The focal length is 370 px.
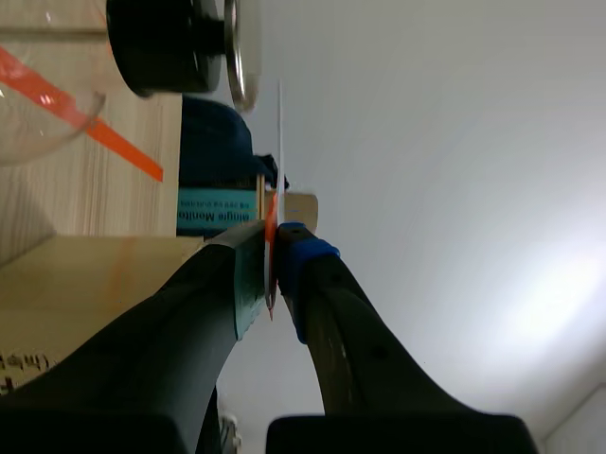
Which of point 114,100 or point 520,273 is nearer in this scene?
point 114,100

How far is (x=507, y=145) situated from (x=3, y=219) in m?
1.188

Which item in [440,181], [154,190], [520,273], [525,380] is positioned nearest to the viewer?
[154,190]

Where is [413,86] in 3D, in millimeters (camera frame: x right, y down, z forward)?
(278, -368, 982)

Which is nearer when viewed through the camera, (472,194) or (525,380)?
(472,194)

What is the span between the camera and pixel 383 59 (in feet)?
3.080

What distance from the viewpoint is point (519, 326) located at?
1620 millimetres

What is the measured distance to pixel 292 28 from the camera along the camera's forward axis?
2.927 ft

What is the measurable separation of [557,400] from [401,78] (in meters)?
2.118

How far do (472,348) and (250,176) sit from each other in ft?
5.061

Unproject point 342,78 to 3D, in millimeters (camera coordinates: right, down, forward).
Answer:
(87, -382, 967)

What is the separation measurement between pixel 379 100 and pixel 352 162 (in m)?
0.197

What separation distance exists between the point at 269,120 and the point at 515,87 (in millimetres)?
674

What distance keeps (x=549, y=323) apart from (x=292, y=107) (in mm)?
1467

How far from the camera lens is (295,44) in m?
0.914

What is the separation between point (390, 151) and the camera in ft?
3.599

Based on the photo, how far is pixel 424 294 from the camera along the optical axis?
1482 mm

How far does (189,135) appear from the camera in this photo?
0.596 metres

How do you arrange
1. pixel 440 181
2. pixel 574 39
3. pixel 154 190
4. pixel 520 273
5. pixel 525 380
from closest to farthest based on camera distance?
pixel 154 190 → pixel 574 39 → pixel 440 181 → pixel 520 273 → pixel 525 380

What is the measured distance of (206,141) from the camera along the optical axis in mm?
605

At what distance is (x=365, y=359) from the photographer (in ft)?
0.212

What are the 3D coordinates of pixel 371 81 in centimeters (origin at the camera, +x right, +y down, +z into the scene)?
(16.5, -37.7, 97.3)

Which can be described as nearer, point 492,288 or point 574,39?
point 574,39
